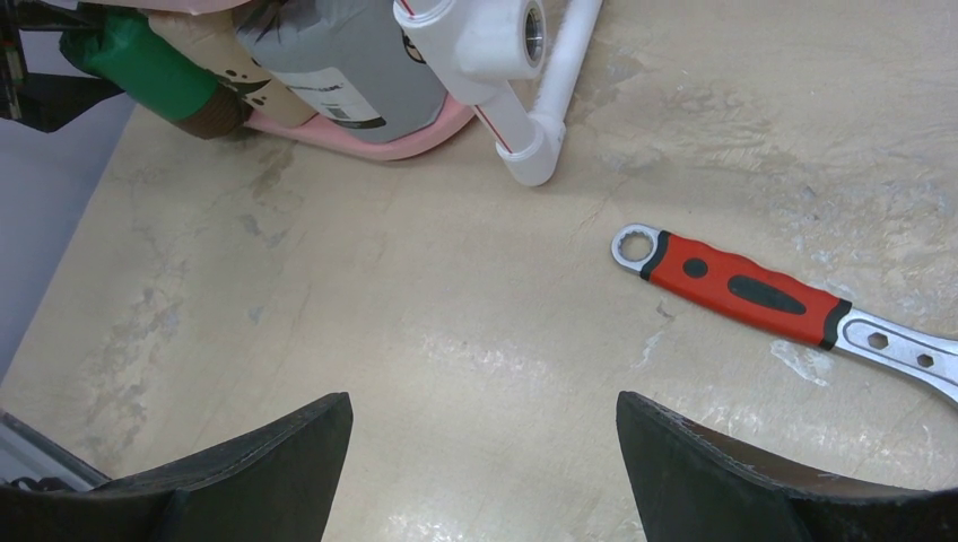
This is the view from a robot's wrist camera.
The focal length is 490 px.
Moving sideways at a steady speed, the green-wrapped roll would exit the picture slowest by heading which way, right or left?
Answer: right
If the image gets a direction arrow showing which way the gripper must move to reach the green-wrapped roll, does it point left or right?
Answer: left
